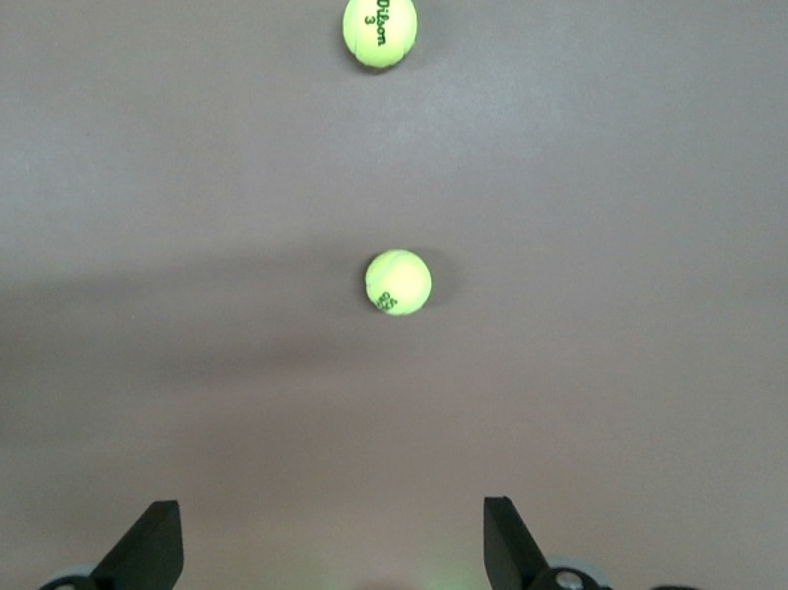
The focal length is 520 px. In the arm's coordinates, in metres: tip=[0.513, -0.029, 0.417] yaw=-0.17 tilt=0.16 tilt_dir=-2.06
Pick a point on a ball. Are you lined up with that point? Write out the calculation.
Ball: pixel (380, 27)
Going straight down, the gripper lands at: (370, 280)
Offset right in the picture ≈ 0.011 m
Offset up in the picture ≈ 0.230 m
Picture right, in the arm's axes = (cos(yaw), sin(yaw)) = (cos(-0.17), sin(-0.17)) = (0.986, -0.169)
Picture up, in the arm's axes = (-sin(yaw), cos(yaw)) = (0.169, 0.986)
Move = offset right × picture right + offset up × picture up = 0.011 × (0.986, -0.169) + 0.230 × (0.169, 0.986) = (0.050, 0.225) m
Target = tip + move = (0.513, -0.029) + (0.050, 0.225) = (0.563, 0.196) m
Length of the move = √(0.050² + 0.225²) = 0.230 m
Lined up (within 0.02 m)? 0.230 ≥ 0.02, so no
